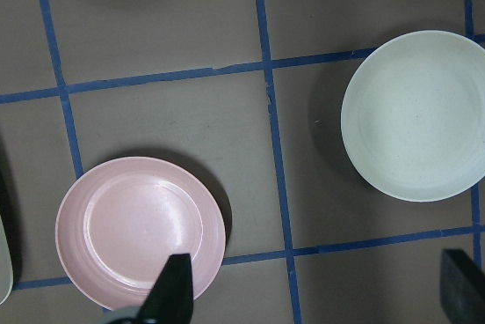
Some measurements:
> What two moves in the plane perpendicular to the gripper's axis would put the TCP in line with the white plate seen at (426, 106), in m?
right: 0.16 metres and up: 0.03 metres
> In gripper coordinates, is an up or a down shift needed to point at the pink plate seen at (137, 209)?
down
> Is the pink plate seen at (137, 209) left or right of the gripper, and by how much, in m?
left: 0.19 metres
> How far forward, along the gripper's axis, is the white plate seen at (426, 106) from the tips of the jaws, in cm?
about 34 centimetres
